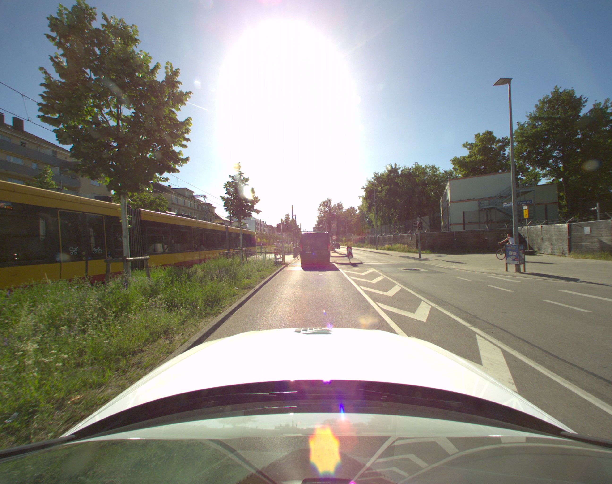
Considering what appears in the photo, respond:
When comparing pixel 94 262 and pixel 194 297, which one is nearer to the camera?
pixel 194 297

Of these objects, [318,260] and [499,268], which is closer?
[499,268]

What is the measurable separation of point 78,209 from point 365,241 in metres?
43.1

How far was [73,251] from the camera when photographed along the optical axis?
23.6 ft

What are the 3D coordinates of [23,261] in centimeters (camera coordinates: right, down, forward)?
(-733, 53, 585)

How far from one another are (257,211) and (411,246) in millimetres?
19728

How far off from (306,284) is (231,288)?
2653mm

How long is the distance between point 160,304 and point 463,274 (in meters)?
11.2

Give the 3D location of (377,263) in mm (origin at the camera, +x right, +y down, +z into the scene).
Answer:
(4451, 1504, 15126)

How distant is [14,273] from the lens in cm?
571

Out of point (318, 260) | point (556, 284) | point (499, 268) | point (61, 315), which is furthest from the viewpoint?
point (318, 260)

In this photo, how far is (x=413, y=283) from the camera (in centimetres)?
808

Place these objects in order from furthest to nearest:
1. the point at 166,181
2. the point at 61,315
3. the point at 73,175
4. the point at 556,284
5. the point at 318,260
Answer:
the point at 318,260, the point at 556,284, the point at 166,181, the point at 73,175, the point at 61,315

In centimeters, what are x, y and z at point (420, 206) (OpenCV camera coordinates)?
(1961, -608, 4090)

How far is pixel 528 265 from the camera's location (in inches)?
456

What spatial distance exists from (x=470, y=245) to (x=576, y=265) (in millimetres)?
11282

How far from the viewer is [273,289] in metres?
7.32

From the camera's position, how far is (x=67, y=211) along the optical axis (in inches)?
280

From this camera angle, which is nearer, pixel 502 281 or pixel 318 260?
pixel 502 281

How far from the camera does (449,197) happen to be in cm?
3076

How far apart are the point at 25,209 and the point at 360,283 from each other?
32.0 feet

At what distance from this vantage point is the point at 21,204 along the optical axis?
5956 mm

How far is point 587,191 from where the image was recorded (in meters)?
34.4
